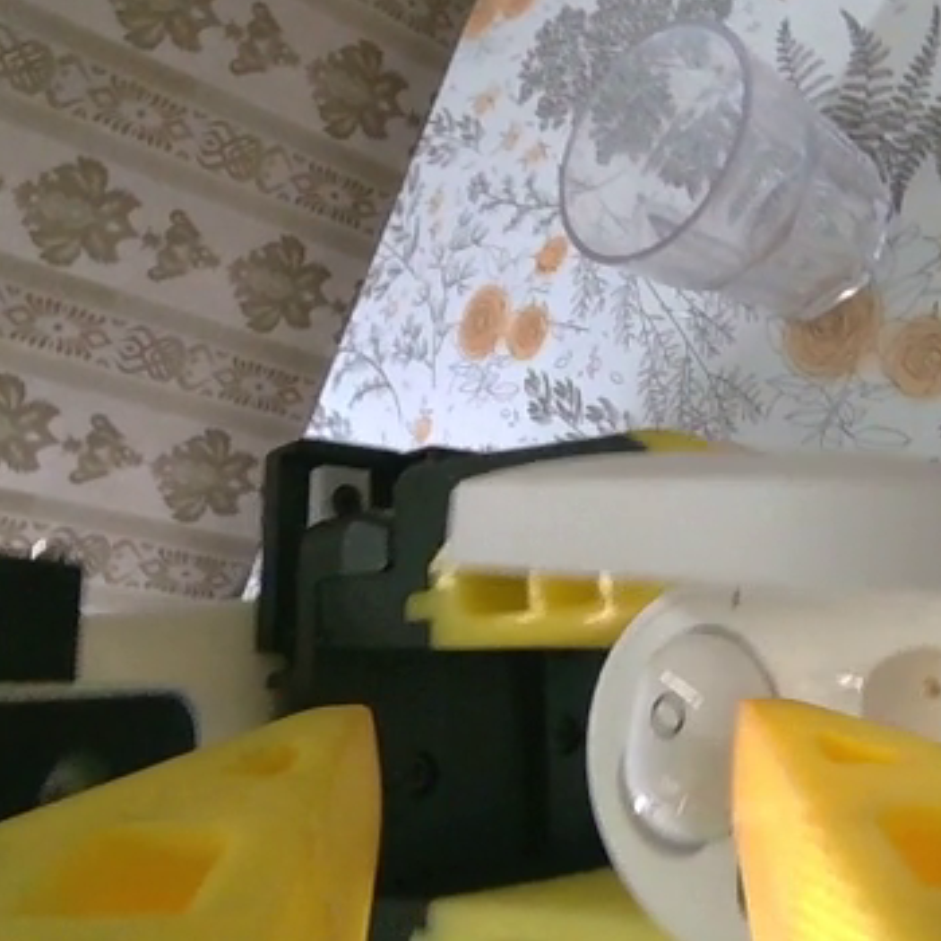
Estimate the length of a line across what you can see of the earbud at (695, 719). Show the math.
True span ≈ 2.4 cm
Edge pixels: (658, 839), (722, 634)
Span in the image = √((722 - 658)² + (839 - 634)²) = 215 px
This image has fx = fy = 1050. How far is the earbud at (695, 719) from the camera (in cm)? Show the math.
Depth = focal length · true span / span in the image = 1050 · 2.4 / 215 = 11.7 cm
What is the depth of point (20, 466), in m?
0.653
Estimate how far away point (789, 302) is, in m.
0.365
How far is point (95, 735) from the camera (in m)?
0.116
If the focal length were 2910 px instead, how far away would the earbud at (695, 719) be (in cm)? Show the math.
Depth = focal length · true span / span in the image = 2910 · 2.4 / 215 = 32.5 cm
